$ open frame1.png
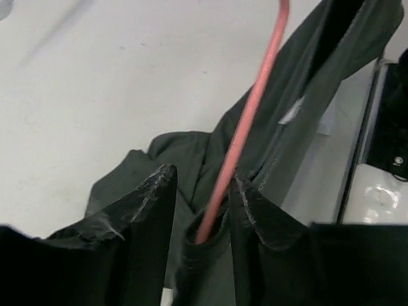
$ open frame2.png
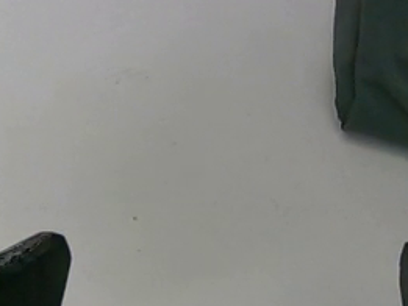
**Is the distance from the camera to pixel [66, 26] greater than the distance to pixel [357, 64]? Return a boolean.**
true

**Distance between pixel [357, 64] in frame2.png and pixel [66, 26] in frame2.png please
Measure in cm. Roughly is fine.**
23

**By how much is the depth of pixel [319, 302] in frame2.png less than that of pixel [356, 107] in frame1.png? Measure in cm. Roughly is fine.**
9

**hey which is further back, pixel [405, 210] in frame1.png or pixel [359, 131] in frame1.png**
pixel [359, 131] in frame1.png

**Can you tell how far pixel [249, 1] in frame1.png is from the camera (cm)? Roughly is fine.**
62

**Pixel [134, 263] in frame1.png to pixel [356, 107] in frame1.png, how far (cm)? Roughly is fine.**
51

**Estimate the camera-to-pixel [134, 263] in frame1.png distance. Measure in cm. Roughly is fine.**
7

